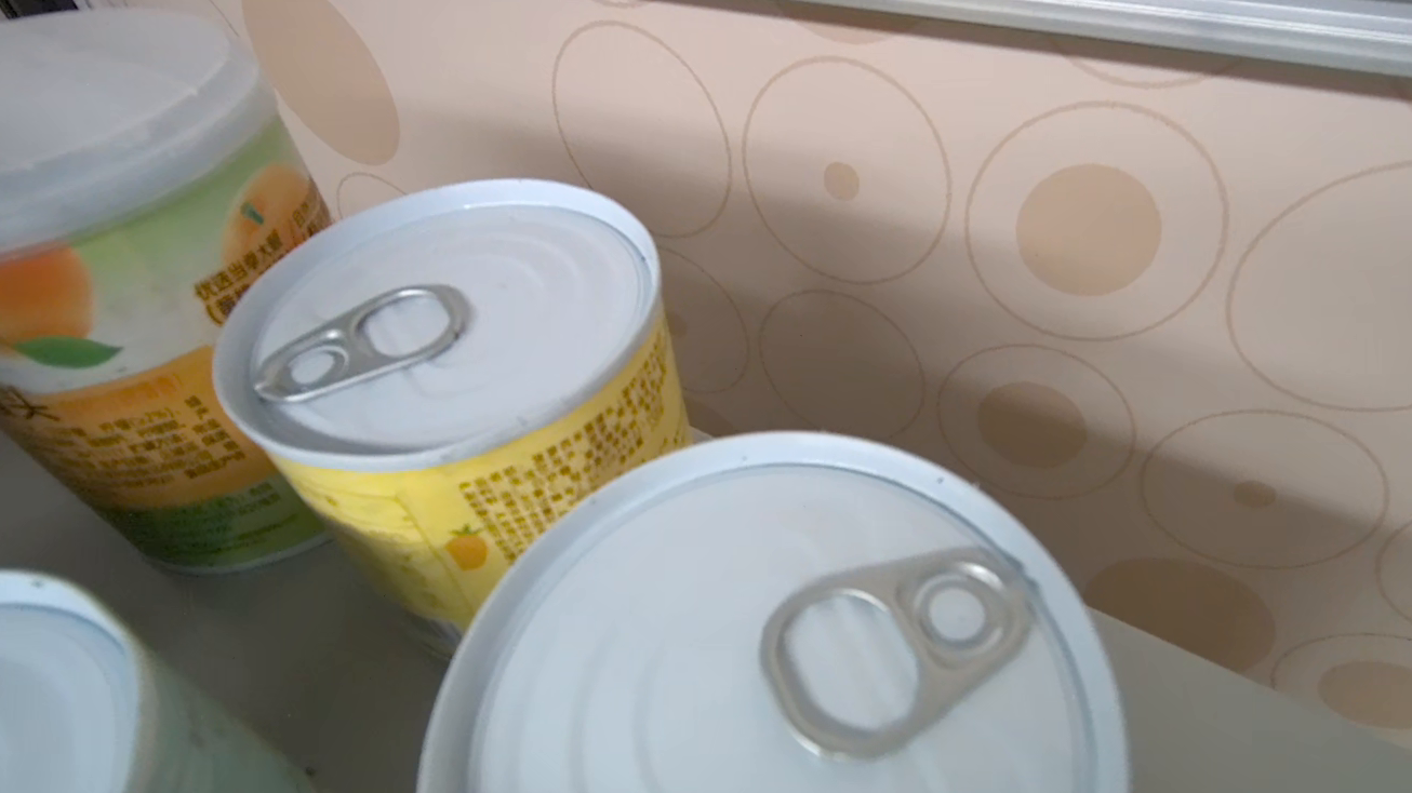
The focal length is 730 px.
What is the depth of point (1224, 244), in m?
0.29
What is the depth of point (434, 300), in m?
0.13
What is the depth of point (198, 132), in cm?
12.4
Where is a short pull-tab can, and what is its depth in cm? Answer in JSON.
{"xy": [957, 601], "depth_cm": 8.7}
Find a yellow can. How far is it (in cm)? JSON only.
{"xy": [445, 372], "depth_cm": 11.9}
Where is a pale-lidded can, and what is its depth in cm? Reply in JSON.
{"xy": [41, 183], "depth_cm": 11.2}
